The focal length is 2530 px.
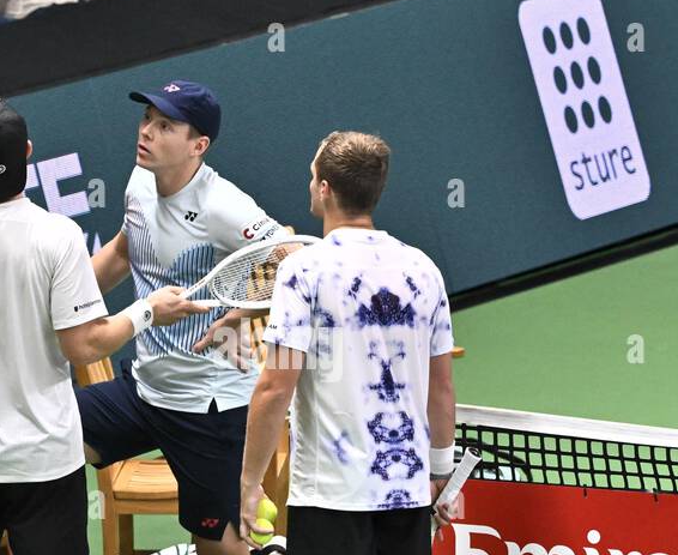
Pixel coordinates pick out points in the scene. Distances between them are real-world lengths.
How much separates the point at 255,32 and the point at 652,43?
2875mm

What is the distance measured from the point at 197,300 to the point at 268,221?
1.51 ft

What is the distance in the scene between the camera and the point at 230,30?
12656 mm

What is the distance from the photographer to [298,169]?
42.0 feet

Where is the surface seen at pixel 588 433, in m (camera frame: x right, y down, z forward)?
(0.69, 0.43, 7.01)

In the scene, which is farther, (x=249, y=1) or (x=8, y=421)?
(x=249, y=1)

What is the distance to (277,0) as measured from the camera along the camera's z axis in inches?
512

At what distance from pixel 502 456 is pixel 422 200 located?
619cm

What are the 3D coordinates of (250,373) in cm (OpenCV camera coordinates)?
(-27, 29, 764)

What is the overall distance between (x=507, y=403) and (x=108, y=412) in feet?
13.6

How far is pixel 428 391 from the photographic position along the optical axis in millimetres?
6880

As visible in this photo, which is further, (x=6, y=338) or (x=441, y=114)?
(x=441, y=114)

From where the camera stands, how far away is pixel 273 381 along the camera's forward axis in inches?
265

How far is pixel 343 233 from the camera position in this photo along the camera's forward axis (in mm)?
6810

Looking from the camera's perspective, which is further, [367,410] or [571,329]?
[571,329]

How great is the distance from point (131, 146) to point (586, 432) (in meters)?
5.35

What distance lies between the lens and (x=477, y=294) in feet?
44.9

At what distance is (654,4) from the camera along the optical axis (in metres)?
14.6

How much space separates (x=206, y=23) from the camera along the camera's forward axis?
1262 cm

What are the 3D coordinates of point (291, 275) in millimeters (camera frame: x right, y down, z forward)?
(-127, -6, 6774)

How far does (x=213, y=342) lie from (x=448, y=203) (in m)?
6.19
